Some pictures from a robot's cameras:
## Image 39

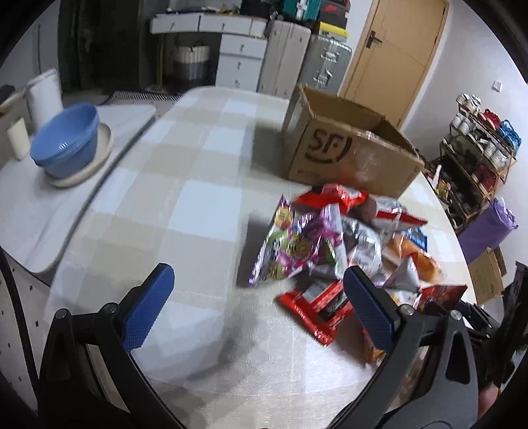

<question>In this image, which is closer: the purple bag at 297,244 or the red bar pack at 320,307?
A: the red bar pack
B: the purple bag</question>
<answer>A</answer>
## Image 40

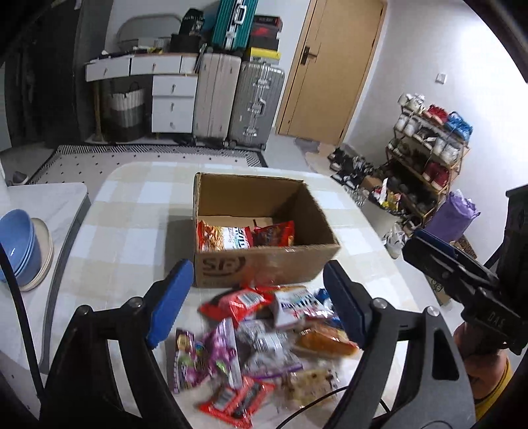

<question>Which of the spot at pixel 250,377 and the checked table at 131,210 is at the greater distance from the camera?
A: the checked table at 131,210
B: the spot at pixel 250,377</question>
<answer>A</answer>
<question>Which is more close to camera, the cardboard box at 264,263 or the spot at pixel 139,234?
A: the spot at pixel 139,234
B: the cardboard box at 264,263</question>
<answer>B</answer>
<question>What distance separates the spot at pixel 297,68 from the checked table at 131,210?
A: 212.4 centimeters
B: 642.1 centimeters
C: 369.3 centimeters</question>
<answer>A</answer>
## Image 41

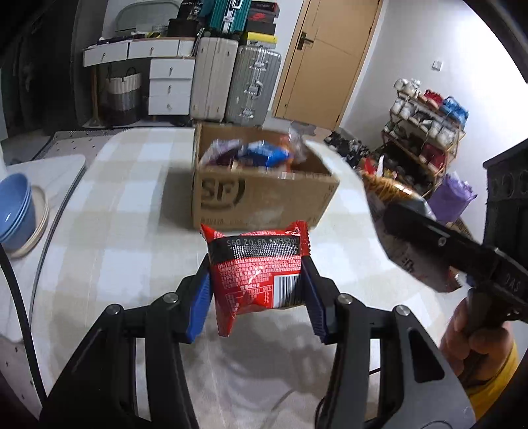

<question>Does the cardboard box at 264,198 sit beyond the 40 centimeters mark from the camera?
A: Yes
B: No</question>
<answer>B</answer>
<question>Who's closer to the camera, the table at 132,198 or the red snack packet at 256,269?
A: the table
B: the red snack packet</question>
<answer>B</answer>
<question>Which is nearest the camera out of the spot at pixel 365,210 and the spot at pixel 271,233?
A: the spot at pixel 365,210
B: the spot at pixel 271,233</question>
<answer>B</answer>
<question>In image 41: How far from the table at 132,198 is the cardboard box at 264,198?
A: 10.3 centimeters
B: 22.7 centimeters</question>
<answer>B</answer>
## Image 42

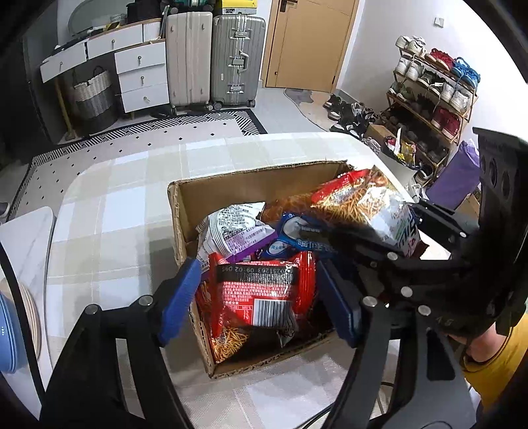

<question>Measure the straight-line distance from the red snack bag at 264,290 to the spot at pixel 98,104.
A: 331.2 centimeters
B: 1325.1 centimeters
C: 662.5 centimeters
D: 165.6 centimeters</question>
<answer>D</answer>
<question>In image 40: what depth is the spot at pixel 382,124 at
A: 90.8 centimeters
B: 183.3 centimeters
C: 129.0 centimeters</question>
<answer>B</answer>
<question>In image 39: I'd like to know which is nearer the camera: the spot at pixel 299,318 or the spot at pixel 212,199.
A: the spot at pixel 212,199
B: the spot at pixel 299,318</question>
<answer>B</answer>
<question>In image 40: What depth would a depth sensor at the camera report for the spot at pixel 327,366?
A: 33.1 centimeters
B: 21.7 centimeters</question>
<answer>B</answer>
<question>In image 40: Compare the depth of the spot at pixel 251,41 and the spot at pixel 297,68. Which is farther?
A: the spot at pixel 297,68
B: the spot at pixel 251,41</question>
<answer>A</answer>
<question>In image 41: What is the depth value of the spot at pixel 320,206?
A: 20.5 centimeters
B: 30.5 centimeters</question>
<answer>B</answer>
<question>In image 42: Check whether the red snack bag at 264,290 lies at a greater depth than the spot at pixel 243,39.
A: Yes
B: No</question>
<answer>B</answer>
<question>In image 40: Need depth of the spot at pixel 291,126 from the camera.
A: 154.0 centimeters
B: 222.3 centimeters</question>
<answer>B</answer>
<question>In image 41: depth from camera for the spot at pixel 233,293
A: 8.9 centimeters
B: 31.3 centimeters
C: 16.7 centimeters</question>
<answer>A</answer>
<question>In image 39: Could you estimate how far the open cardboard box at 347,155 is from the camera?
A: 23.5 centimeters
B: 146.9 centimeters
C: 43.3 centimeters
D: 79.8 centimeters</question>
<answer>A</answer>
